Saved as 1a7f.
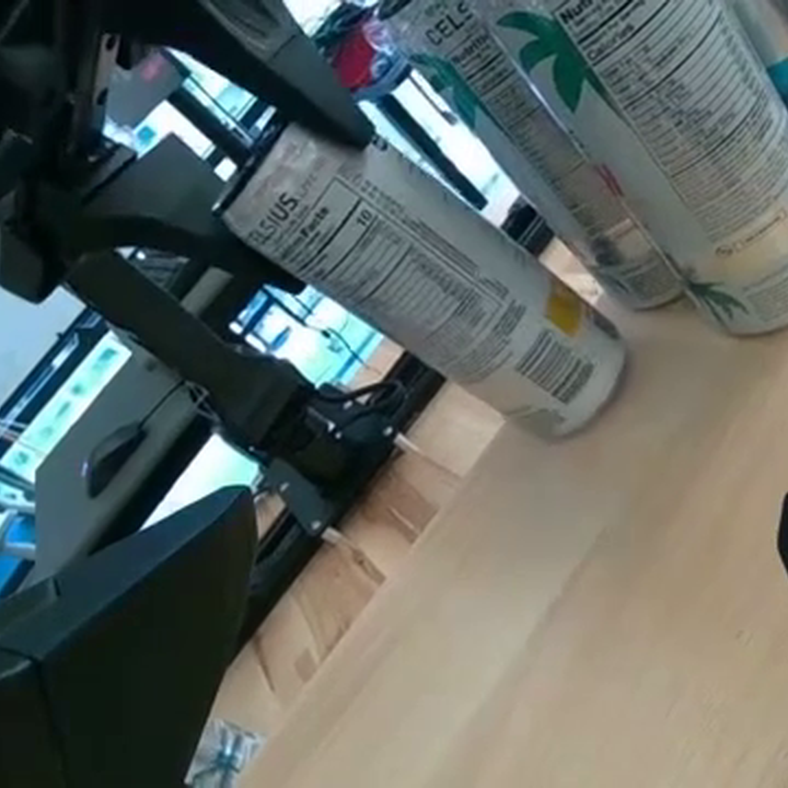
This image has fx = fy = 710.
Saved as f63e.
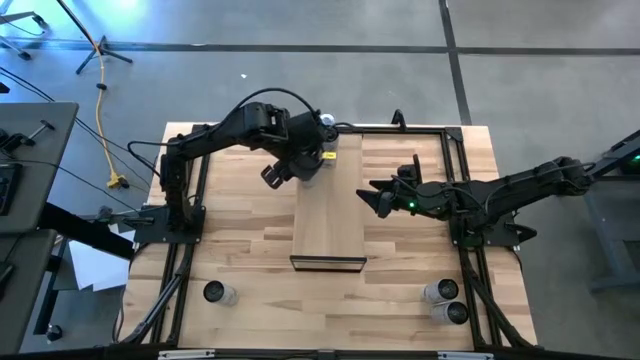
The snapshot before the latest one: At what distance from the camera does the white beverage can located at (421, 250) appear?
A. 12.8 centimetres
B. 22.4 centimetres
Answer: B
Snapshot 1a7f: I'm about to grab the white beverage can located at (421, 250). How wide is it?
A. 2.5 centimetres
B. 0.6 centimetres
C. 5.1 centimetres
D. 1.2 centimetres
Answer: C
